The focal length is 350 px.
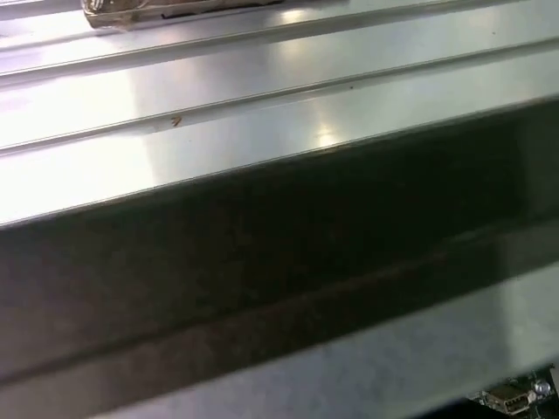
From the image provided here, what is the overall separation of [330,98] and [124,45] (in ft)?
0.412

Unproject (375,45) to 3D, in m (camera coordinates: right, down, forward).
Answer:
(0.063, -0.110, 0.223)

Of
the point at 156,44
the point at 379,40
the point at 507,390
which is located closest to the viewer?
the point at 507,390

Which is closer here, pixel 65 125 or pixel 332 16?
pixel 65 125

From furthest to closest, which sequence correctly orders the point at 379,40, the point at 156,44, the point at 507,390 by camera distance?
the point at 379,40
the point at 156,44
the point at 507,390

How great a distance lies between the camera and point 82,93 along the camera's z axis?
0.193 metres

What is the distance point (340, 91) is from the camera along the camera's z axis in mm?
218

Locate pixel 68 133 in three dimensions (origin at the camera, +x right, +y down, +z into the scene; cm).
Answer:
(-11.6, -4.5, 18.9)

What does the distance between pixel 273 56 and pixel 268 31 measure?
0.051 ft

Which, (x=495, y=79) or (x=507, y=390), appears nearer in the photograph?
(x=507, y=390)

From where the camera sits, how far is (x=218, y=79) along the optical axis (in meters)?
0.208

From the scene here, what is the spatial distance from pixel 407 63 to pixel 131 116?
0.578 ft

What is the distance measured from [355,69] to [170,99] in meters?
0.117

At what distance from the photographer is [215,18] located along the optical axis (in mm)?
208

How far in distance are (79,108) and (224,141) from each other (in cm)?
8.3

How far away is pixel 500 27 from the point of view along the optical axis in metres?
0.240

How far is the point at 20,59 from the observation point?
0.616 ft

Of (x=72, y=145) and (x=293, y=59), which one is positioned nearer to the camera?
(x=72, y=145)

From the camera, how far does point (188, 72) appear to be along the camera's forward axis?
0.673 ft

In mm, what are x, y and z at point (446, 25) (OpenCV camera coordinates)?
(115, -128, 232)

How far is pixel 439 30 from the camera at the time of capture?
0.231m

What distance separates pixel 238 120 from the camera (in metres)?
0.206

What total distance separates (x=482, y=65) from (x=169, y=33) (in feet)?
0.676
